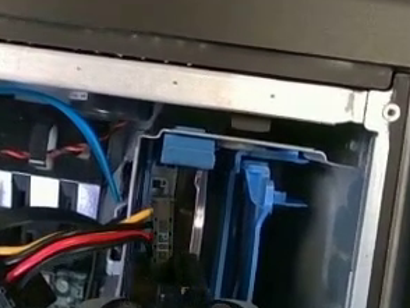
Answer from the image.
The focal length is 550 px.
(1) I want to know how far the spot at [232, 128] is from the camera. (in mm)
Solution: approximately 175 millimetres
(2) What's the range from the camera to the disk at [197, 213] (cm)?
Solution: approximately 18.3 centimetres
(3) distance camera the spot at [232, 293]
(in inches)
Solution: approximately 8.6 inches
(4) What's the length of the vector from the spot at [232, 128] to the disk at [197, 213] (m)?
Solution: approximately 0.031 metres
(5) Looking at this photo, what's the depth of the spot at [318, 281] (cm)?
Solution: approximately 21.2 centimetres
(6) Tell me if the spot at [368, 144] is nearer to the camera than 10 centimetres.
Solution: no
